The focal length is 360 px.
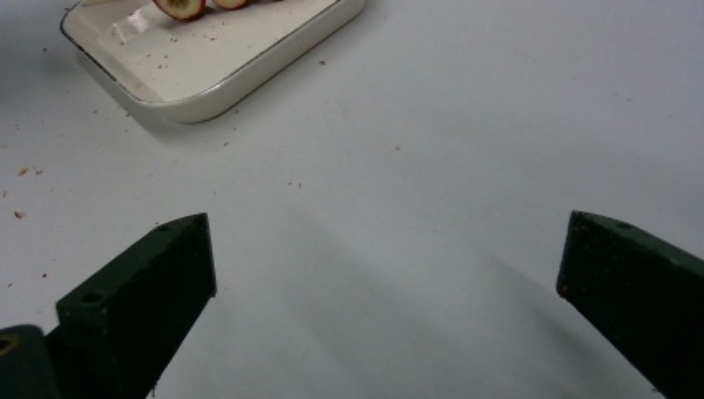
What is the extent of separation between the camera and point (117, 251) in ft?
0.457

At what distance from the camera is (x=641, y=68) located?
0.507 ft

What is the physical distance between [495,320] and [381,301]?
0.035 metres

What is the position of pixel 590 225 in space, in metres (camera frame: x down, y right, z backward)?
(0.006, 0.051, -0.076)

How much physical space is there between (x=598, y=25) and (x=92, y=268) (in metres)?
0.248

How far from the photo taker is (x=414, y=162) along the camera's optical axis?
144 millimetres

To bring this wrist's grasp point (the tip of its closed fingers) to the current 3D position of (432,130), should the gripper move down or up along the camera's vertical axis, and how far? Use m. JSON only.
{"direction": "up", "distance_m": 0.035}

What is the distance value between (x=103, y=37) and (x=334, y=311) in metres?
0.236

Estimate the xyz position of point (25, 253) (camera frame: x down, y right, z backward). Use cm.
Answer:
(2.2, -13.3, -14.6)

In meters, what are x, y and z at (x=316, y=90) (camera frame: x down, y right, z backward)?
(-0.053, -0.017, -0.176)

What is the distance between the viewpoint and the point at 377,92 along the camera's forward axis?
0.556 ft

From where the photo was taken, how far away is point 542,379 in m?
0.097

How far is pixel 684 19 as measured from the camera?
167 mm

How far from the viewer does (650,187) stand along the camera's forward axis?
0.124 meters

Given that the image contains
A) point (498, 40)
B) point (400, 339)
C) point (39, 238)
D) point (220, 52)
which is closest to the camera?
point (400, 339)

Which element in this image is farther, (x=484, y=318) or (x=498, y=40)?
(x=498, y=40)

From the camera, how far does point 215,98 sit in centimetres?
16.2

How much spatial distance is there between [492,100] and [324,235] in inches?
3.70

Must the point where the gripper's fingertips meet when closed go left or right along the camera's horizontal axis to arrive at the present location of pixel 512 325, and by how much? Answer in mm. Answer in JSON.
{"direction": "right", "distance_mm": 39}

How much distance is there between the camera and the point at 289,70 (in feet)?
0.615

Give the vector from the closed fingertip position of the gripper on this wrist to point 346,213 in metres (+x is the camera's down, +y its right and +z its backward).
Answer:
(-0.001, -0.011, -0.023)

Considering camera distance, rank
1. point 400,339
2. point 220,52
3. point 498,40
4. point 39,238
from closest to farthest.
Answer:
point 400,339
point 39,238
point 498,40
point 220,52

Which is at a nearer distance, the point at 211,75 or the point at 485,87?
the point at 485,87

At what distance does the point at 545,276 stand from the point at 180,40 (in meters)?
0.224

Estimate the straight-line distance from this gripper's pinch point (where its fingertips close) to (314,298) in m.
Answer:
0.034

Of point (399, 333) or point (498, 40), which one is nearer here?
point (399, 333)

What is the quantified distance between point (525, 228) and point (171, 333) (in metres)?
0.109
